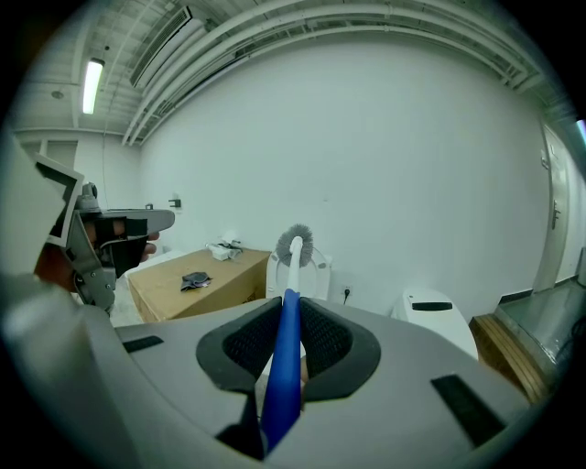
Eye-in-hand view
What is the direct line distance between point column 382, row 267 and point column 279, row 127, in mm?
Somewhere around 1154 millimetres.
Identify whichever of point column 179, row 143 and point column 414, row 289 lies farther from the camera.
The more distant is point column 179, row 143.
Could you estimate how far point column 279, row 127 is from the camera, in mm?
Depth: 832 millimetres.
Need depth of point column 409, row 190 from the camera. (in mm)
Estimated at 636 millimetres.
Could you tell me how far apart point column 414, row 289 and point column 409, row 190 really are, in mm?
Roughly 618 millimetres in a straight line.
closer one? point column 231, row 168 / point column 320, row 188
Pretty sure it's point column 320, row 188.
